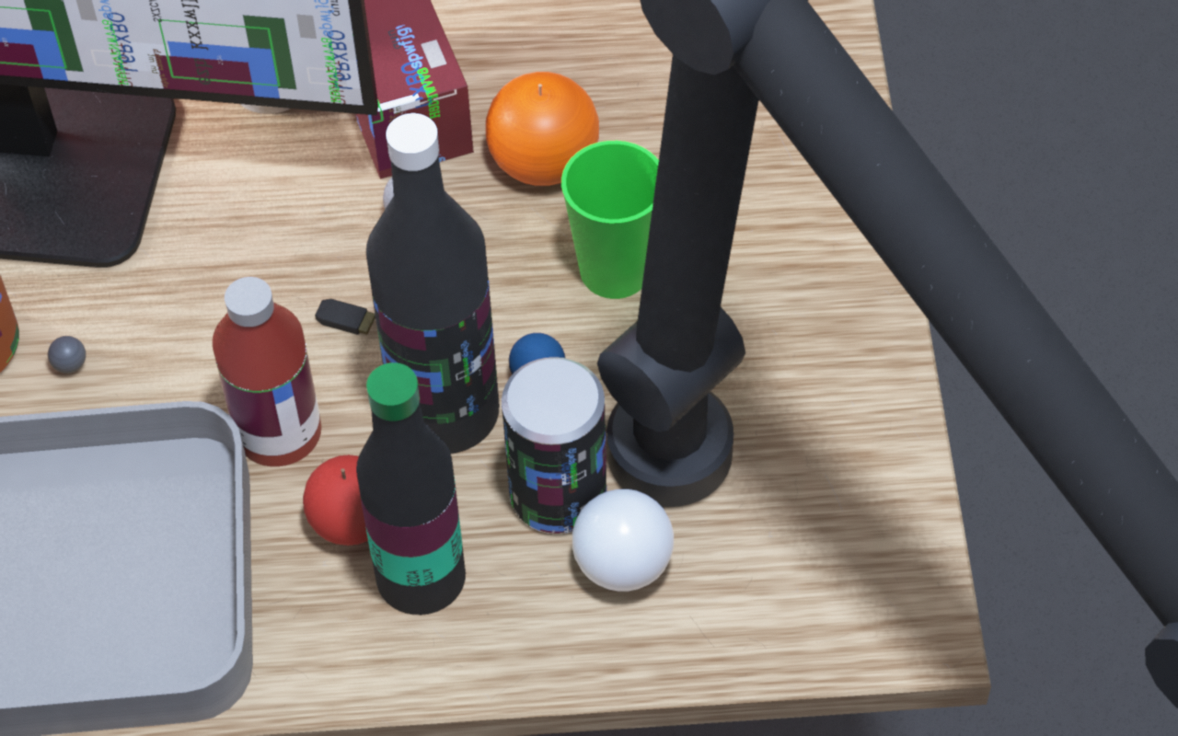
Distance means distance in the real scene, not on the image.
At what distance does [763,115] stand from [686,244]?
44.9cm

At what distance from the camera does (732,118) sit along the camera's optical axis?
52.62 inches

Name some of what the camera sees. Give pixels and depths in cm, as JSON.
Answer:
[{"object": "plug", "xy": [344, 316], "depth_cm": 176.2}]

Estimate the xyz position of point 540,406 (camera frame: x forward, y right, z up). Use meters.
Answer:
(1.582, -0.031, -0.024)

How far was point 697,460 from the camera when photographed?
5.445 ft

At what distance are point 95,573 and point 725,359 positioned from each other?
0.445 metres

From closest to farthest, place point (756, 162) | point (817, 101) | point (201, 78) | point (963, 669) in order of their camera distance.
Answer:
1. point (817, 101)
2. point (963, 669)
3. point (201, 78)
4. point (756, 162)

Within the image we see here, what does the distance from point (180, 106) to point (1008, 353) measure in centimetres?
84.2

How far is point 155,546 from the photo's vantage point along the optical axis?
1667 mm

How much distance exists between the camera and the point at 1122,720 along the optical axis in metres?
2.618

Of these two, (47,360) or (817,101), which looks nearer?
(817,101)

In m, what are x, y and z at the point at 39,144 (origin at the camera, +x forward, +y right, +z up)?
(1.836, -0.406, 0.165)

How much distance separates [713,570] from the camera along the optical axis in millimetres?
1653

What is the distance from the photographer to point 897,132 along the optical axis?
1.258 m

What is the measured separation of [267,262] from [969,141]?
4.764 ft

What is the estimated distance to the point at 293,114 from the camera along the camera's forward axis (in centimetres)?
187.8

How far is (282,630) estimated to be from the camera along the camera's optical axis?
163.3 centimetres

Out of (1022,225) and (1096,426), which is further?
(1022,225)
